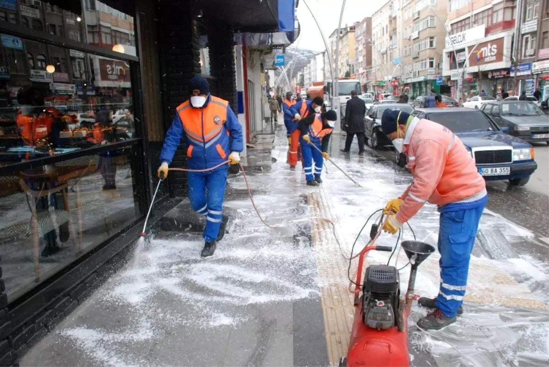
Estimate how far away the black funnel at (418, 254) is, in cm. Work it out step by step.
Edge pixels: (402, 241), (421, 262)
Physical size ≈ 19.1 cm
Size in the image = √((421 - 402)² + (262 - 241)²) = 28 px
Focal length ≈ 430 px
Distance = focal length × physical size / size in the image = 430 × 19.1 / 28 = 293.3 cm
